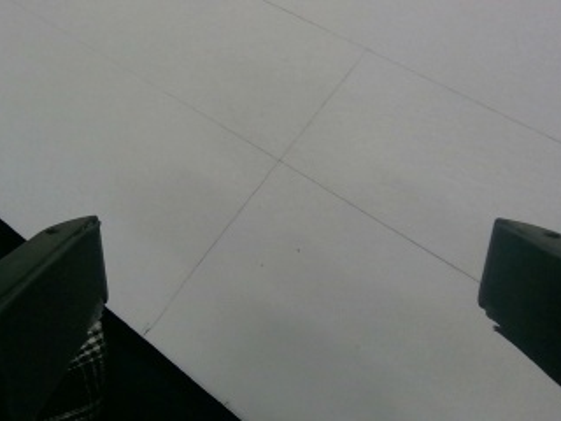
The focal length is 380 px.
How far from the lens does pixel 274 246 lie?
0.612 feet

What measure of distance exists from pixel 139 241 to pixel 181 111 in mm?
78

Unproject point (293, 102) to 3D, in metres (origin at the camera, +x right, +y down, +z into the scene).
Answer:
(0.007, -0.061, 0.217)

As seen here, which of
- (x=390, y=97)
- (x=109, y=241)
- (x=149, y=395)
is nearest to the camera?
(x=149, y=395)

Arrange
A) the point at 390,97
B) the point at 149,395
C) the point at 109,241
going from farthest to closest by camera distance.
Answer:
the point at 390,97, the point at 109,241, the point at 149,395

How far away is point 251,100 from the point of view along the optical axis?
0.713ft

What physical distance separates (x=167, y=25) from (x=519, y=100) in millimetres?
214

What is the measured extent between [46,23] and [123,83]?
0.253ft

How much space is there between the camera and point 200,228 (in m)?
0.189

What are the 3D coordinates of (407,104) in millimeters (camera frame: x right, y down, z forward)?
(71, -59, 218)

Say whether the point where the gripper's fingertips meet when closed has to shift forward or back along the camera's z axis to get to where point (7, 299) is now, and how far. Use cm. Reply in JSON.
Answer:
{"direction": "back", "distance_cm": 5.8}

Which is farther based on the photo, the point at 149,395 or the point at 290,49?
the point at 290,49

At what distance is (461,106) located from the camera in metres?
0.218

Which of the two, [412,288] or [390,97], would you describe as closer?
[412,288]

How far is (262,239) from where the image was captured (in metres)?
0.188

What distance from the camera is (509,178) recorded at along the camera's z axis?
203mm

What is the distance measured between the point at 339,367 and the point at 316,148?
0.109m

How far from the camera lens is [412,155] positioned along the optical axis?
0.677ft

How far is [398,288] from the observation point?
180mm

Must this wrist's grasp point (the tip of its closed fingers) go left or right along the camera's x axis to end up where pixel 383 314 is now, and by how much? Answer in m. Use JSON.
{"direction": "right", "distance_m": 0.045}

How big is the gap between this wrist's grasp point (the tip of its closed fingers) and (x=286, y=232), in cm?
7.7

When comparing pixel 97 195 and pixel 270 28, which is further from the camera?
pixel 270 28

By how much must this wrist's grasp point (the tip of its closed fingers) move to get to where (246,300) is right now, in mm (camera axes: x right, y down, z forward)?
(-17, 36, 64)

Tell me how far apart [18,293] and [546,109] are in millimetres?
256

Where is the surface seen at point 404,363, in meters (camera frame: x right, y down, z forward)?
(0.053, 0.067, 0.169)

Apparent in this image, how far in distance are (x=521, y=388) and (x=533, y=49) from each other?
0.189 m

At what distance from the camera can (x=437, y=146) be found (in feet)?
0.684
